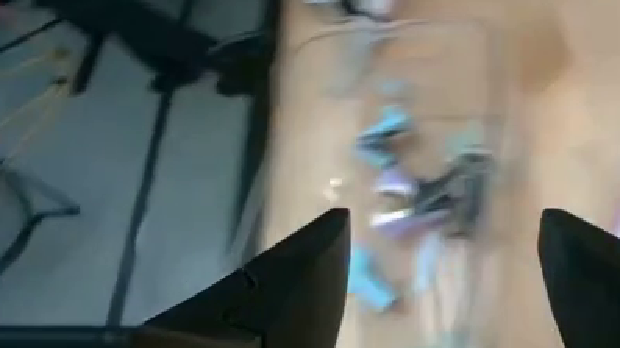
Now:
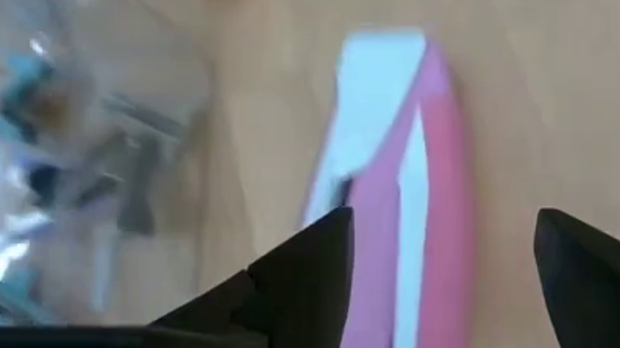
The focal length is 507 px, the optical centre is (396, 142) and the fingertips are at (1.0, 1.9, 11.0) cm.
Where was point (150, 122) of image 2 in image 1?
[482, 164]
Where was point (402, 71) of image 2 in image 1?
out of view
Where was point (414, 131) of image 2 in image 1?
out of view
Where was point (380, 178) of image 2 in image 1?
out of view
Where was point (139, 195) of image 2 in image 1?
[467, 210]
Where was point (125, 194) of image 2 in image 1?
[459, 207]
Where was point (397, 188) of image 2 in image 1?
out of view
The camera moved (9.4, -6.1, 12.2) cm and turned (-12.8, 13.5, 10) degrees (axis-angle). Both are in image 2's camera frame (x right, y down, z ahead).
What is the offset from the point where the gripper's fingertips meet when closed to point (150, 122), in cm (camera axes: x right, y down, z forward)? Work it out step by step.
Match in image 1: (482, 164)
Lens distortion: small
With the camera's turn undone = (482, 164) rotated by (12.8, -13.5, -10) degrees = (355, 45)
Shift in x = 355 - 150 = 205 px
Pixels from centre = 355 - 396 = -41 px
Depth = (focal length * move right - pixels from centre * move ahead) / shift = (507 * 9.4 - (-41) * 12.2) / 205 = (4765.8 - (-500.2)) / 205 = 5266 / 205 = 25.7 cm
Right of the camera = (x - centre x) * depth / focal length = (150 - 396) * 25.7 / 507 = -12.5 cm
Down from the camera = (y - centre y) * depth / focal length = (122 - 142) * 25.7 / 507 = -1.0 cm
From the fingertips = (right, down, depth) - fingertips = (-12.5, -1.0, 25.7) - (1.0, 1.9, 11.0) = (-13.5, -2.9, 14.7) cm
Is that point where the fingertips would close? no
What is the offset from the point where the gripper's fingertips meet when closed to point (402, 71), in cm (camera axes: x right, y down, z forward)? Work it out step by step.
Match in image 1: out of view, so can't triangulate
Estimated depth: about 19.3 cm
Right of the camera = (x - centre x) * depth / focal length = (402 - 396) * 19.3 / 507 = 0.2 cm
Down from the camera = (y - centre y) * depth / focal length = (71 - 142) * 19.3 / 507 = -2.7 cm
From the fingertips = (right, down, depth) - fingertips = (0.2, -2.7, 19.3) - (1.0, 1.9, 11.0) = (-0.8, -4.6, 8.3) cm
Is that point where the fingertips would close? no
